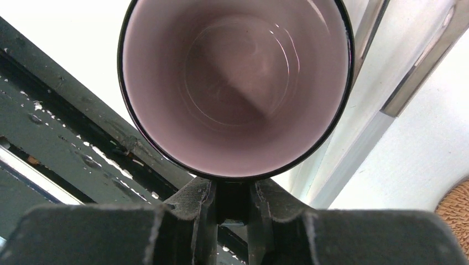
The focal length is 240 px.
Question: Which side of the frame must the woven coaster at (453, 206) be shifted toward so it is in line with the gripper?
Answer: Left

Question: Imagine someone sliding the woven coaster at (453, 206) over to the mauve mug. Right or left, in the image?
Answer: Left

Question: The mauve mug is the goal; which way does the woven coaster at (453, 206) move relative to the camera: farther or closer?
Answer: Closer

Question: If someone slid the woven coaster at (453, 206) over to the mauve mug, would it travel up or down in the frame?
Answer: Up

